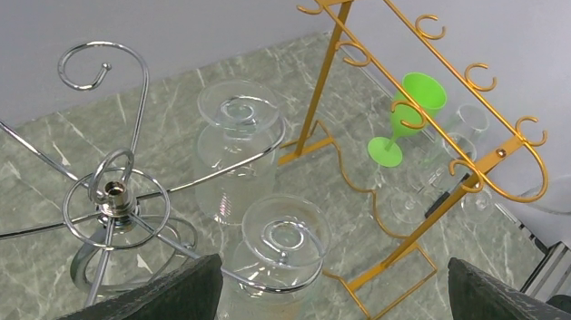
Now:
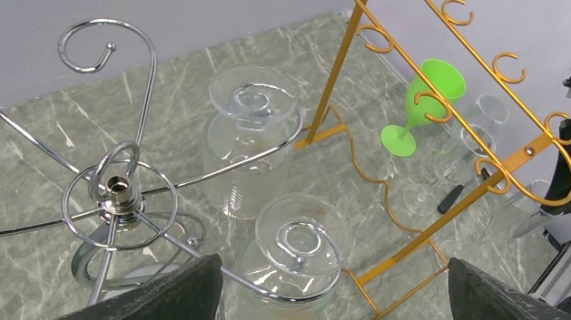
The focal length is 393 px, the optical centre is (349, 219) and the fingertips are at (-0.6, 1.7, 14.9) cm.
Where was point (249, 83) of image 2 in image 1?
[235, 96]
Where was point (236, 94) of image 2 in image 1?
[223, 106]
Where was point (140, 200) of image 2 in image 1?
[135, 204]
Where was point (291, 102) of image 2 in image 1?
[274, 112]
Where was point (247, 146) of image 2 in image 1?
[235, 154]
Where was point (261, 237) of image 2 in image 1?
[248, 235]
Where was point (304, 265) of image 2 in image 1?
[288, 258]
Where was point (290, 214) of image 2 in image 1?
[274, 213]
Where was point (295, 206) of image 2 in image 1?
[278, 205]
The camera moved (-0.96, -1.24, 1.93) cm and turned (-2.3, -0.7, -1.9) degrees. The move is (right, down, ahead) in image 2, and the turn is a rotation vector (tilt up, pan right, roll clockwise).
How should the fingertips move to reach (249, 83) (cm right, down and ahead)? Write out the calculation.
Same point in image 1: (235, 96)
Lens distortion: small
Corrected for the turn = (235, 96) rotated by (2.3, 0.7, 1.9) degrees = (243, 75)
Disparity in y = 75 - 83 = -8 px, too small to triangulate
Depth by eye: about 26.3 cm
Right of the camera = (x - centre x) * depth / focal length = (249 - 349) * 26.3 / 393 = -6.7 cm
Down from the camera = (y - centre y) * depth / focal length = (83 - 219) * 26.3 / 393 = -9.1 cm
Offset = (right, down, depth) - fingertips = (-6.7, -9.1, 26.3) - (-0.6, 1.7, 14.9) = (-6.1, -10.8, 11.4) cm
Would the fingertips close on that exact spot? no
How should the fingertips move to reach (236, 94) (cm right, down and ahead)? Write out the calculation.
Same point in image 1: (223, 106)
Lens distortion: small
Corrected for the turn = (223, 106) rotated by (2.3, 0.7, 1.9) degrees = (231, 85)
Disparity in y = 85 - 94 = -9 px, too small to triangulate
Depth by eye: about 25.6 cm
Right of the camera = (x - centre x) * depth / focal length = (236 - 349) * 25.6 / 393 = -7.4 cm
Down from the camera = (y - centre y) * depth / focal length = (94 - 219) * 25.6 / 393 = -8.1 cm
Offset = (right, down, depth) - fingertips = (-7.4, -8.1, 25.6) - (-0.6, 1.7, 14.9) = (-6.8, -9.8, 10.7) cm
Would the fingertips close on that exact spot? no
